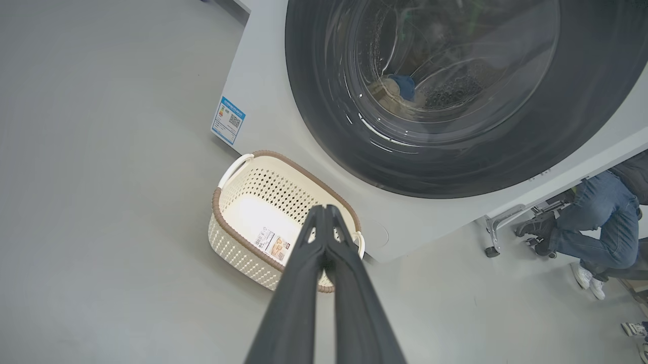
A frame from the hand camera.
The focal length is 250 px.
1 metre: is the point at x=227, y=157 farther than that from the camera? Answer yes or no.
no

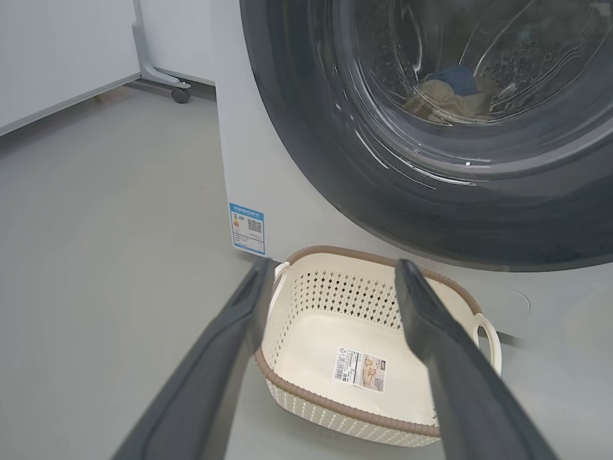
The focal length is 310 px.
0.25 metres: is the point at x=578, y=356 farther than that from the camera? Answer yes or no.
yes

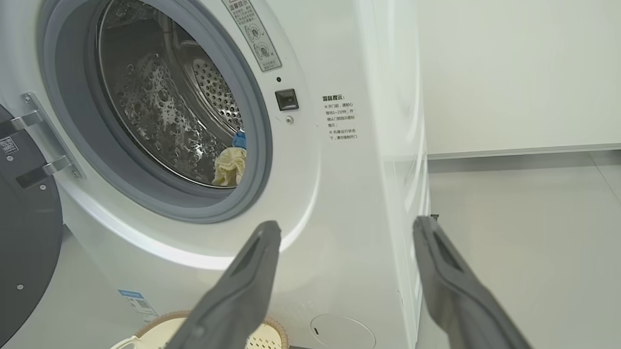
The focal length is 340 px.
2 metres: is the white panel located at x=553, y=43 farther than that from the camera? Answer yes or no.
no

